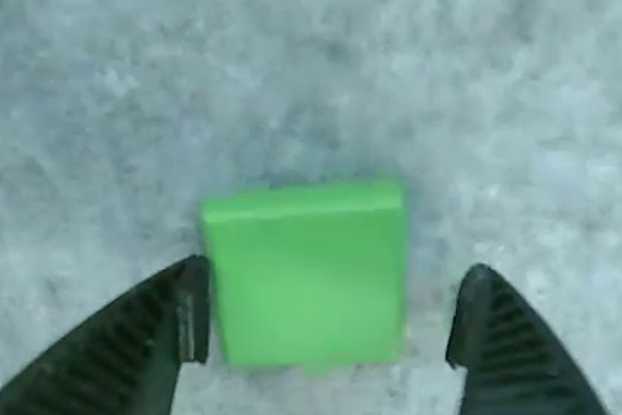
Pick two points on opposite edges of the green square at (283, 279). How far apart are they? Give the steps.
Real size ≈ 3.4 cm
Opposite edges: (213, 285), (404, 269)
Size in the image = √((404 − 213)² + (285 − 269)²) = 192 px
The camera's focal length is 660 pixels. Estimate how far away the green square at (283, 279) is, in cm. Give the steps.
Depth = focal length × real size ÷ size in the image = 660 × 3.4 ÷ 192 = 11.7 cm
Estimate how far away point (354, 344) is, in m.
0.125
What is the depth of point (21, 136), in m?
0.117
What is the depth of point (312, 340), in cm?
12.5
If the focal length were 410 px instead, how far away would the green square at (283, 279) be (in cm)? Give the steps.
Depth = focal length × real size ÷ size in the image = 410 × 3.4 ÷ 192 = 7.3 cm
